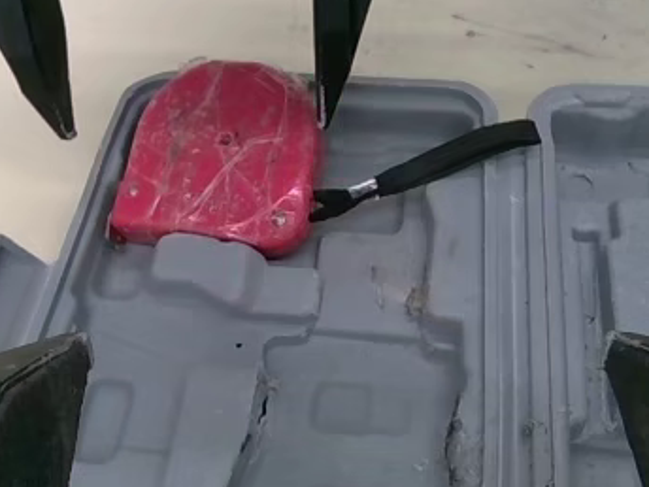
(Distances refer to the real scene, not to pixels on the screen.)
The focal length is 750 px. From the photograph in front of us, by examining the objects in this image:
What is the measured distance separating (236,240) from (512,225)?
76 millimetres

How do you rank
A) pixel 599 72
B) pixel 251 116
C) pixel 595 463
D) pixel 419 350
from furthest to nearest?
pixel 599 72, pixel 251 116, pixel 419 350, pixel 595 463

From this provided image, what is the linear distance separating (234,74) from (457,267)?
0.09 m

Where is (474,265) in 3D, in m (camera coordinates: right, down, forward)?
(0.040, 0.006, 0.200)

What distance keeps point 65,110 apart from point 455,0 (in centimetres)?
15.8

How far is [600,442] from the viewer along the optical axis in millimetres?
173

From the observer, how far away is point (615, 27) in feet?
0.90

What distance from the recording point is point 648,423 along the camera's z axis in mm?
92

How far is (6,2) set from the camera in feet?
0.60

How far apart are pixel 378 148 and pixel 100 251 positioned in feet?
0.30

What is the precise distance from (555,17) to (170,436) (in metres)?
0.20

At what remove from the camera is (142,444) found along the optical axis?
0.592 feet

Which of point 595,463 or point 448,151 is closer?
point 595,463

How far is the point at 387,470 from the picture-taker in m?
0.18

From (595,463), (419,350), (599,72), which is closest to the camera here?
(595,463)

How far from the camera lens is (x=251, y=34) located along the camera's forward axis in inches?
11.23

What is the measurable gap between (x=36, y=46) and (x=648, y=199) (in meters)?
0.17

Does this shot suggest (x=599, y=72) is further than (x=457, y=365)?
Yes

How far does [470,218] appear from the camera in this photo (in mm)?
210

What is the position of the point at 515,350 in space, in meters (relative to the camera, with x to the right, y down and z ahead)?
(0.046, 0.026, 0.182)

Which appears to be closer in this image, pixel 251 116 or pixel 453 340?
pixel 453 340

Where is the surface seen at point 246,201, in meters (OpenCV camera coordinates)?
(-0.023, -0.012, 0.212)

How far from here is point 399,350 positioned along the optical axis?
0.639ft
